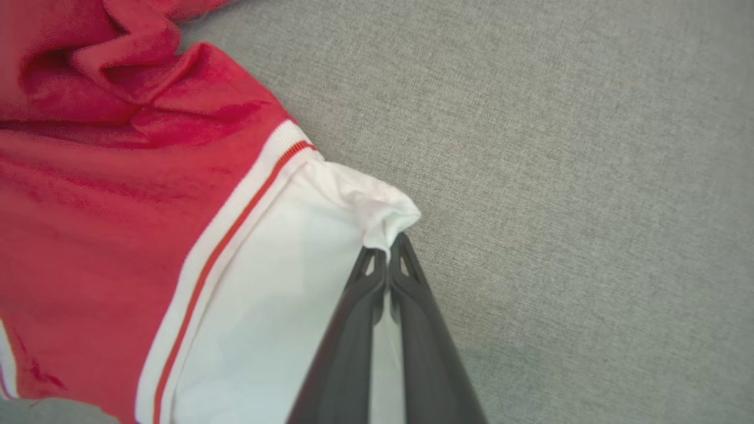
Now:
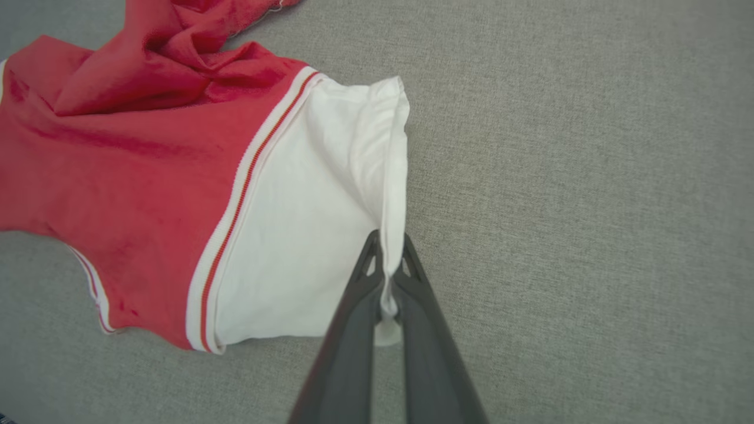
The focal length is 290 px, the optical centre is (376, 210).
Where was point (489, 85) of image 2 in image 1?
[550, 169]
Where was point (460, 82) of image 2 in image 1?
[515, 157]
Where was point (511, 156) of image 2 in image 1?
[554, 274]
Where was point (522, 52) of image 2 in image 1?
[599, 126]
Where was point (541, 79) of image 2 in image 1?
[612, 172]
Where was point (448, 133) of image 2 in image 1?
[487, 231]
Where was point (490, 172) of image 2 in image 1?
[527, 291]
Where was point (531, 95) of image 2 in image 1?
[595, 193]
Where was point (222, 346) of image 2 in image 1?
out of view
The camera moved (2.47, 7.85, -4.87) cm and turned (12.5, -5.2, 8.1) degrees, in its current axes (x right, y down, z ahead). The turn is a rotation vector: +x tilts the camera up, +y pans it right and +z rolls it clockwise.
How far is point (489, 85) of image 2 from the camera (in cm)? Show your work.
Same point in image 1: (550, 169)
Lens distortion: small
With the camera's turn undone = (550, 169) rotated by (-12.5, 5.2, -8.1) degrees = (581, 205)
Disparity in y = 205 - 85 = 120 px
Pixels from centre = 205 - 210 = -5 px
Depth = (focal length * move down - pixels from centre * move ahead) / disparity = (290 * 7.85 - (-5) * (-4.87)) / 120 = (2276.5 - 24.35) / 120 = 2252.15 / 120 = 18.8 cm
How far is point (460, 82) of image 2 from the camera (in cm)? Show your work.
Same point in image 1: (515, 157)
Lens distortion: small
With the camera's turn undone = (515, 157) rotated by (-12.5, 5.2, -8.1) degrees = (540, 198)
Disparity in y = 198 - 82 = 116 px
Pixels from centre = 198 - 210 = -12 px
Depth = (focal length * move down - pixels from centre * move ahead) / disparity = (290 * 7.85 - (-12) * (-4.87)) / 116 = (2276.5 - 58.44) / 116 = 2218.06 / 116 = 19.1 cm
